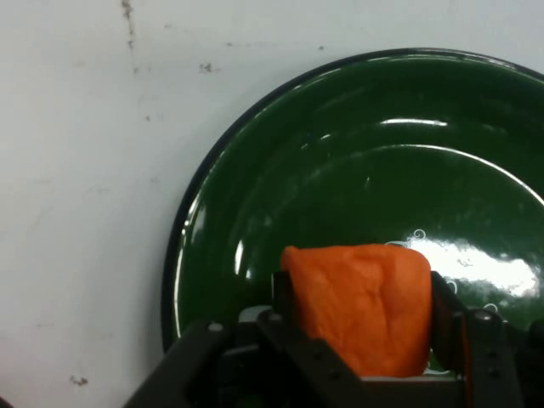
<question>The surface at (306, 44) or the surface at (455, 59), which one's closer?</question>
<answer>surface at (455, 59)</answer>
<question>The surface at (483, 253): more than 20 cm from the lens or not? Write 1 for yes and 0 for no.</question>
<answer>1</answer>
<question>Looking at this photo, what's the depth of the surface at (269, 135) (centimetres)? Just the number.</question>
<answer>25.6</answer>
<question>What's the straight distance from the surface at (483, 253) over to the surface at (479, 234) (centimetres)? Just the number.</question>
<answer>1.0</answer>
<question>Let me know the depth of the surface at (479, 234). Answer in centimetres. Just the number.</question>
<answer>26.5</answer>
